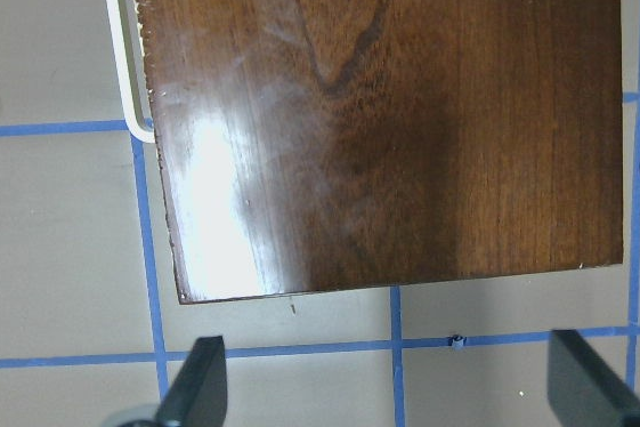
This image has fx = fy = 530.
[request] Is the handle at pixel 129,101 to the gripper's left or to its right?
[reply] Left.
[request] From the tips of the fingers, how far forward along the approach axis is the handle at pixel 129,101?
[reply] Approx. 192 mm.
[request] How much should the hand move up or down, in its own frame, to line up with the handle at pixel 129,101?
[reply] Up by 71 mm.
